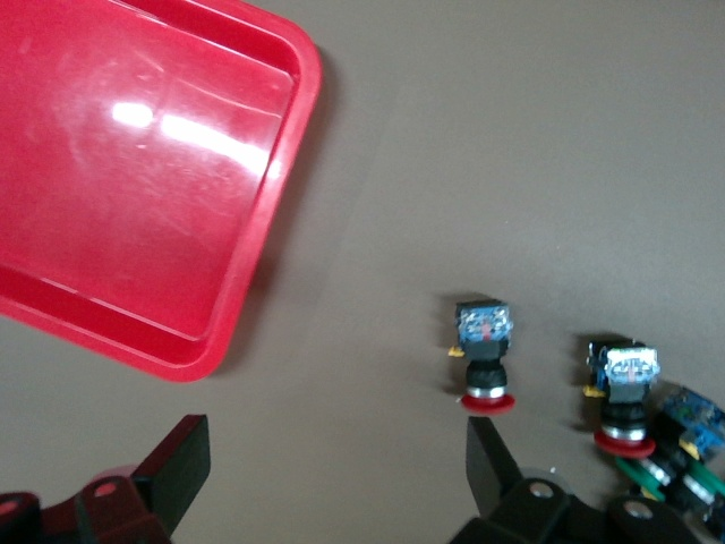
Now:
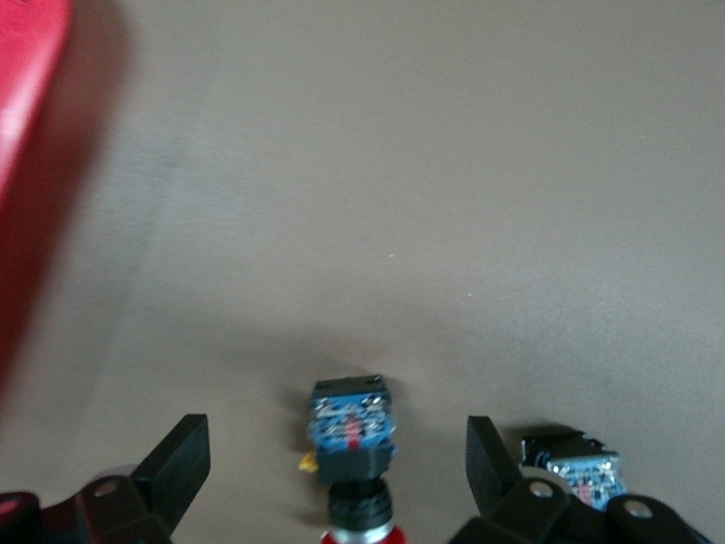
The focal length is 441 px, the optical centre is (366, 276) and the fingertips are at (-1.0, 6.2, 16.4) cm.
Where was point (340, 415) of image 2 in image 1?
[478, 320]
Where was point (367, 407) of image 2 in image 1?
[495, 315]
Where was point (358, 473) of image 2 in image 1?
[488, 354]
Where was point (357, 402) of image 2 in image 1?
[489, 312]
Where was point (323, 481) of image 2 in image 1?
[465, 360]
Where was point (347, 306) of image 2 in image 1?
[477, 254]
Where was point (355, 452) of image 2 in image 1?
[487, 342]
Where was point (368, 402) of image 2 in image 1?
[496, 313]
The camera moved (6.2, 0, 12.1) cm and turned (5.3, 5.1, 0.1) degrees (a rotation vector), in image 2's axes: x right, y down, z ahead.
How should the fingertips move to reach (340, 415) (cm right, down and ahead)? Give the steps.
Same point in image 1: (478, 320)
Lens distortion: small
Corrected for the turn = (478, 320) rotated by (-5.3, -5.1, -0.1) degrees = (438, 360)
Disparity in x = 438 - 340 = 98 px
Pixels from centre = 438 - 366 = 72 px
Depth = (focal length * move right - pixels from centre * move ahead) / disparity = (441 * 6.2 - 72 * 12.1) / 98 = (2734.2 - 871.2) / 98 = 1863 / 98 = 19.0 cm
Right of the camera = (x - centre x) * depth / focal length = (340 - 366) * 19.0 / 441 = -1.1 cm
Down from the camera = (y - centre y) * depth / focal length = (415 - 276) * 19.0 / 441 = 6.0 cm
Offset = (right, down, depth) - fingertips = (-1.1, 6.0, 19.0) - (-1.0, 6.2, 16.4) = (-0.1, -0.2, 2.6) cm
Between the fingers? no
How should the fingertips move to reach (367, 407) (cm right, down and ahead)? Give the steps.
Same point in image 1: (495, 315)
Lens distortion: small
Corrected for the turn = (495, 315) rotated by (-5.3, -5.1, -0.1) degrees = (455, 355)
Disparity in x = 455 - 367 = 88 px
Pixels from centre = 455 - 366 = 89 px
Depth = (focal length * move right - pixels from centre * move ahead) / disparity = (441 * 6.2 - 89 * 12.1) / 88 = (2734.2 - 1076.9) / 88 = 1657.3 / 88 = 18.8 cm
Right of the camera = (x - centre x) * depth / focal length = (367 - 366) * 18.8 / 441 = 0.0 cm
Down from the camera = (y - centre y) * depth / focal length = (407 - 276) * 18.8 / 441 = 5.6 cm
Offset = (right, down, depth) - fingertips = (0.0, 5.6, 18.8) - (-1.0, 6.2, 16.4) = (1.0, -0.6, 2.4) cm
Between the fingers? no
